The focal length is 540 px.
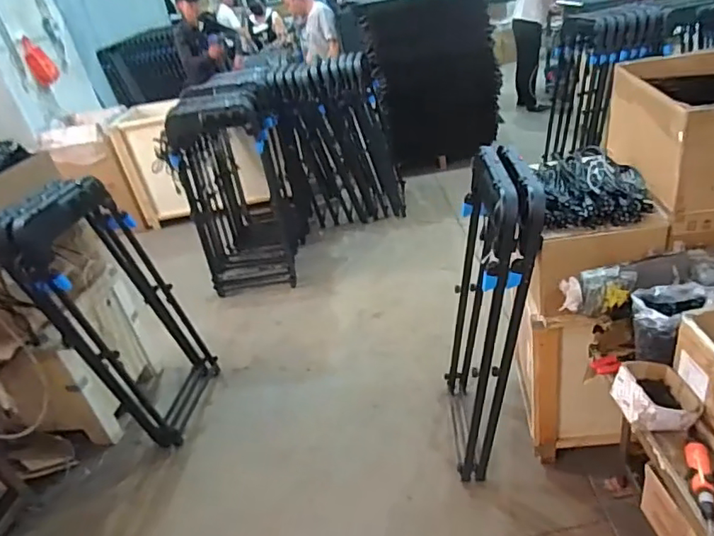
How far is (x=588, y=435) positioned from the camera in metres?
1.743

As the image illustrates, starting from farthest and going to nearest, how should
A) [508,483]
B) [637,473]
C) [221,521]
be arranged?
1. [221,521]
2. [508,483]
3. [637,473]

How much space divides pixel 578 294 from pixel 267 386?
1.673 meters

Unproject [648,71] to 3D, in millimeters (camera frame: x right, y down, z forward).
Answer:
(959, -636, 1731)

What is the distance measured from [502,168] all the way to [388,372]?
131.0 cm

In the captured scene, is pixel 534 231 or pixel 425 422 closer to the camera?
pixel 534 231

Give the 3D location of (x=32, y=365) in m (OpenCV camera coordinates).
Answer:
(-1.207, 0.377, 2.134)

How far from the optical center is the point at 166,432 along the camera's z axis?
2.293m

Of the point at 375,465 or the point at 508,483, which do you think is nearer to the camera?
the point at 508,483

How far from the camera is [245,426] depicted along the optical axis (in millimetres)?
2441

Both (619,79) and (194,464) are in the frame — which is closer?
(619,79)

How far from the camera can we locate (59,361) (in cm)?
216.8

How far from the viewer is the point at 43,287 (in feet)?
6.540

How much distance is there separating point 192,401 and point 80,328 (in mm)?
701

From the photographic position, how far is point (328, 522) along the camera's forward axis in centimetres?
206.4

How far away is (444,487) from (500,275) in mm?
877

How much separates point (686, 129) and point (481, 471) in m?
1.241

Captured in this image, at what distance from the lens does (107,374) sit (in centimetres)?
220.4

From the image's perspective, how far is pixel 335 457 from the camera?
2.256 m

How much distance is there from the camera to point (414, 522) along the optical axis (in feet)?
6.195

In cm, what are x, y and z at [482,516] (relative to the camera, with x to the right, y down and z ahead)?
(44.0, 86.1, 179.7)

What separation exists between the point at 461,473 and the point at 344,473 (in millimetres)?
562

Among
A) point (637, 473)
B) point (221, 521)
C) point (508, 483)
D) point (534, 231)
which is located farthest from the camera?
point (221, 521)
